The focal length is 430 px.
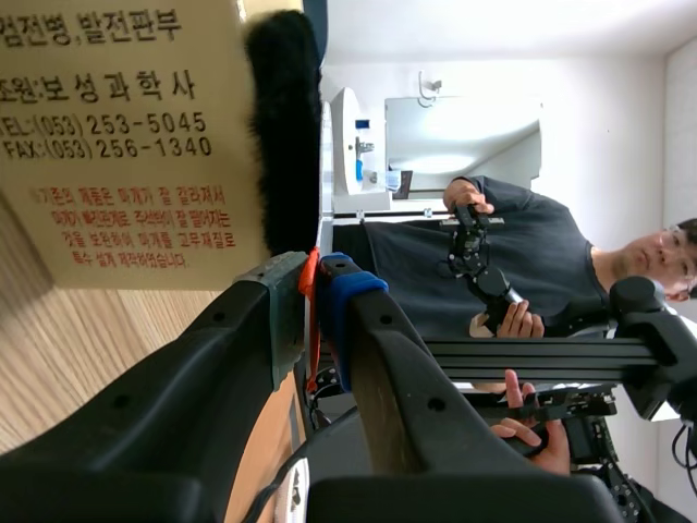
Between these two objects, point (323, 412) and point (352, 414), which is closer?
point (352, 414)

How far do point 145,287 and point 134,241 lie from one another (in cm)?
2.3

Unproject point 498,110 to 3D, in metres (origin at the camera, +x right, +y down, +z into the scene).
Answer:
(0.878, -0.910, 2.601)

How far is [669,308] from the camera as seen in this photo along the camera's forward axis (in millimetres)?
821

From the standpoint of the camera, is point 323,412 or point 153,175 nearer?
point 153,175

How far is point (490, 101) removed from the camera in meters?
2.556

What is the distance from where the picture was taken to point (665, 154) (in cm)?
247.4

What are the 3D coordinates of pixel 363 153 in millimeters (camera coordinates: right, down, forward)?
(49, -634, 2555)

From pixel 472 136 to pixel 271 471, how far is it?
264.1cm

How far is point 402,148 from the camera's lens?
9.467ft

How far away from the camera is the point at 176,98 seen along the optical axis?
5.08 inches

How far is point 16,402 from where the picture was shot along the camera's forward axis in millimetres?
165

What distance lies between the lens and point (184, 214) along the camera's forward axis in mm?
154

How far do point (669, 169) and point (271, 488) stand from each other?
9.343 feet

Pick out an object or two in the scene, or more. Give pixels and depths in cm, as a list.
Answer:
- fur [284, 131]: 13.2 cm
- dark shirt [524, 262]: 100.6 cm

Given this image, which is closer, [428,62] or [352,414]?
[352,414]

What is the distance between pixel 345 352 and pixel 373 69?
2752mm

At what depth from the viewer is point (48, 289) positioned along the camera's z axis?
18.0cm
